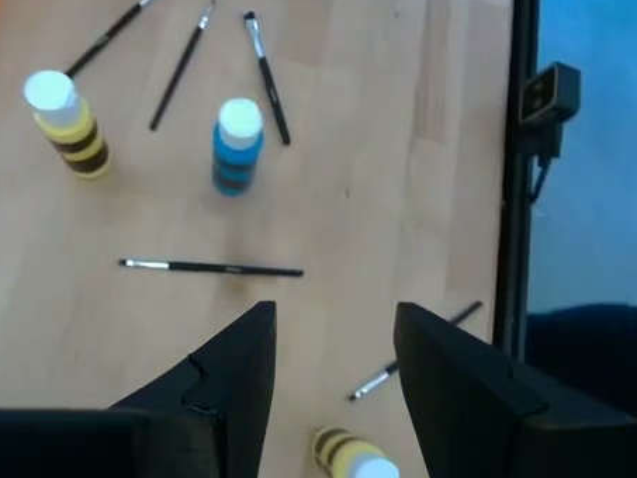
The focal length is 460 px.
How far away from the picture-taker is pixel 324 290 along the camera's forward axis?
0.367 m

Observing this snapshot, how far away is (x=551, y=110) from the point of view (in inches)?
15.87

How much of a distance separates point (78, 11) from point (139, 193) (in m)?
0.173

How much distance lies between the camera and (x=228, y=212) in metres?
0.364

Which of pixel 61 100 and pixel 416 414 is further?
pixel 61 100

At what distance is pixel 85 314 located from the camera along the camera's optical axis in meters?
0.320

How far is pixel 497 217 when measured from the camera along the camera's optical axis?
0.423 m

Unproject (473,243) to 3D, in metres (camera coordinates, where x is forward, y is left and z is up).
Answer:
(0.409, -0.136, -0.004)

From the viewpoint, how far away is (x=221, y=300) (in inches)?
13.62

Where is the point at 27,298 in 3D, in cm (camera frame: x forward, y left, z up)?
(31.4, 21.0, -4.3)

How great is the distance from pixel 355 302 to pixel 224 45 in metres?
0.252

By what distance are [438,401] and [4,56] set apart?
42.4 centimetres

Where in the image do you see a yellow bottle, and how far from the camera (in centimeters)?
[356, 463], 25.6 centimeters

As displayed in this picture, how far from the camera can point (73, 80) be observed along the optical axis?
0.361 metres

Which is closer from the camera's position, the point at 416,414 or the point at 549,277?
the point at 416,414

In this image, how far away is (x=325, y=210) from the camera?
15.13 inches

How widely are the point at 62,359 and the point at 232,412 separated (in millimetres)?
305

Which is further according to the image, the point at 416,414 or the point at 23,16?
the point at 23,16
